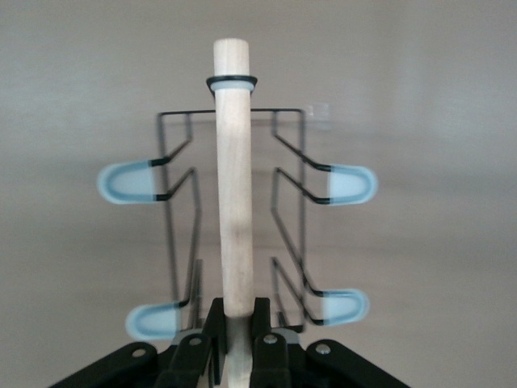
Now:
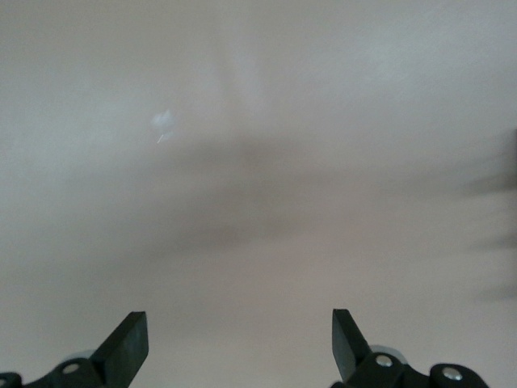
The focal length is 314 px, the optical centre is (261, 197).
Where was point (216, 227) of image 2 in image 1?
[340, 242]
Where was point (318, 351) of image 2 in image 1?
out of view
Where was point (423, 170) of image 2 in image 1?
out of view
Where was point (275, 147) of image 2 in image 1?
[433, 171]
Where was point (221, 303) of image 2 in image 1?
[312, 330]
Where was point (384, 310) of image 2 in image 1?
[487, 372]
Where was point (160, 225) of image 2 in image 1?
[275, 225]
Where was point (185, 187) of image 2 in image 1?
[321, 189]
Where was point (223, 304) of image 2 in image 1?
[314, 331]
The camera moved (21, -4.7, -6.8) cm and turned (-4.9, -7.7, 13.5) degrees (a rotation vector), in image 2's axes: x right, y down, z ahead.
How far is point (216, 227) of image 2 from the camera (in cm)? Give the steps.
In image 1: (340, 242)
Lens distortion: small
With the camera's turn undone = (340, 242) rotated by (4.9, 7.7, -13.5) degrees = (391, 191)
Parallax in x = 391 - 216 = 175 px
Pixels from centre = 391 - 261 = 130 px
Depth = (focal length * move right - pixels from centre * move ahead) / parallax = (314 * 21 - 130 * (-6.8)) / 175 = (6594 - (-884)) / 175 = 7478 / 175 = 42.7 cm
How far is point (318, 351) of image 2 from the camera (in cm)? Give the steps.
In image 1: out of view, so can't triangulate
Estimated depth ~ 46.5 cm
